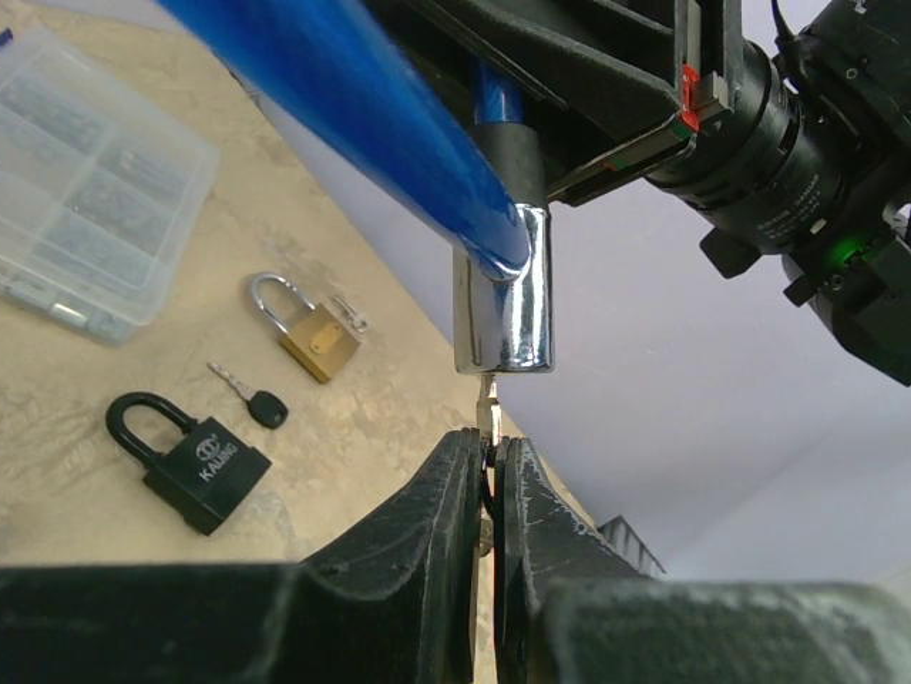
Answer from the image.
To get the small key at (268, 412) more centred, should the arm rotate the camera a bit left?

yes

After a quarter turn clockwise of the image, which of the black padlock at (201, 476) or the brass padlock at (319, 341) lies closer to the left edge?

the black padlock

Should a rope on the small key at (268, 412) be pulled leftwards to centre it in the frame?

no

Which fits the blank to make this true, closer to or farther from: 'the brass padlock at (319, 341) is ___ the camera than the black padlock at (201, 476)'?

farther from

